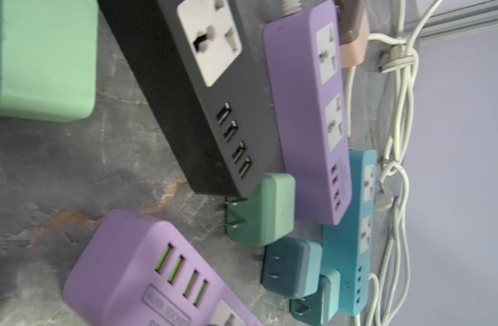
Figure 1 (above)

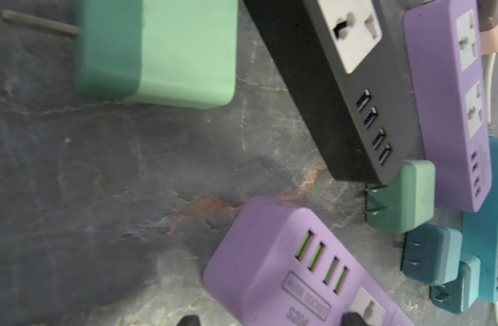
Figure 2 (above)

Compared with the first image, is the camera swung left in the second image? yes
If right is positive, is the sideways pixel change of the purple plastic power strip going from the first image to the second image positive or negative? positive
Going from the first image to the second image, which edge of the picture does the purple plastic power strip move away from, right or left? left
